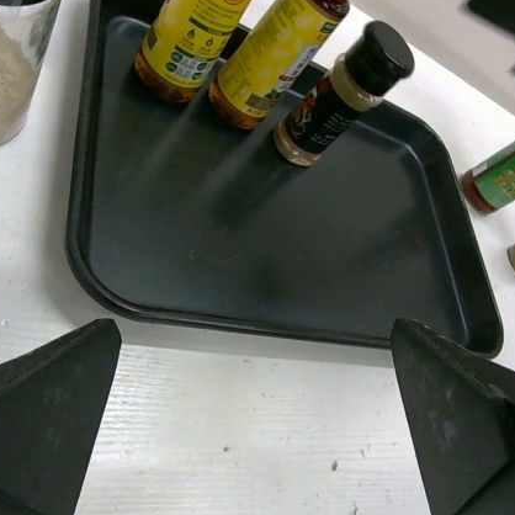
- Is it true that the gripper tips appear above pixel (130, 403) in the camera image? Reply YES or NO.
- YES
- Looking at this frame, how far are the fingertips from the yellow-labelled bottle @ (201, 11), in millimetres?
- 196 millimetres
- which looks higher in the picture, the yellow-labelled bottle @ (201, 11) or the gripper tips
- The yellow-labelled bottle @ (201, 11)
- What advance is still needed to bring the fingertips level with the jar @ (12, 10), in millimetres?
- 98 millimetres
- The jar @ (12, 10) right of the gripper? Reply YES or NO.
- NO
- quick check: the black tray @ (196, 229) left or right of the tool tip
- Left
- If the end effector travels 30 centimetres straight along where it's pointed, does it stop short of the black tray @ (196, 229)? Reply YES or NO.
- NO
